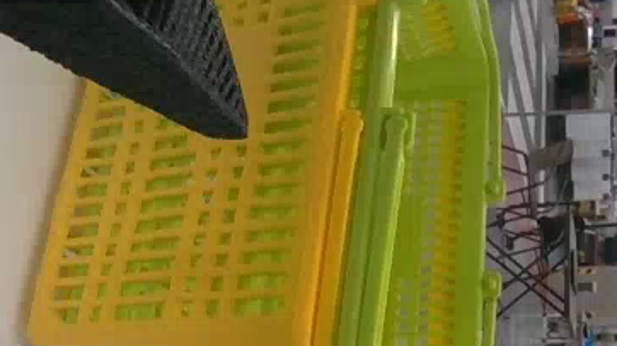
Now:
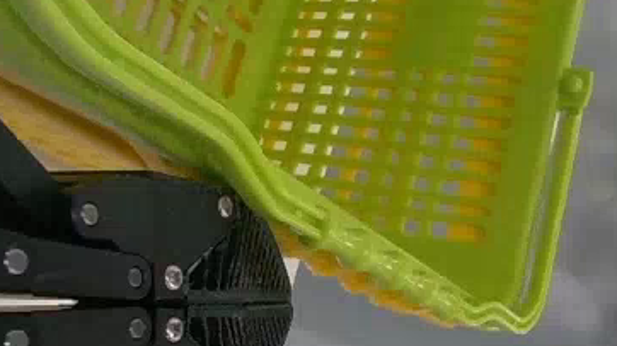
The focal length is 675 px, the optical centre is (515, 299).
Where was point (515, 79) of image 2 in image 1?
[451, 281]
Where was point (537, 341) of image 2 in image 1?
out of view
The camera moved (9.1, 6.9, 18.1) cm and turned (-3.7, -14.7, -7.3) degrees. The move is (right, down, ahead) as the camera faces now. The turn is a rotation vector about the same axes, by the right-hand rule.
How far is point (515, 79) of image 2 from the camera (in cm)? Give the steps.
In image 1: (451, 281)
Lens distortion: small
Corrected for the turn = (451, 281) rotated by (3.7, 14.7, 7.3) degrees = (631, 240)
Parallax in y = 240 - 79 = 161 px
Pixels from centre = 240 - 299 = -59 px
Depth = (focal length × move down - pixels from centre × move ahead) / parallax = (675 × 6.9 - (-59) × 18.1) / 161 = (4657.5 - (-1067.9)) / 161 = 5725.4 / 161 = 35.6 cm
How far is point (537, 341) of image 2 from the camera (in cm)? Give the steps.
In image 1: out of view, so can't triangulate
Estimated depth ≈ 304.8 cm
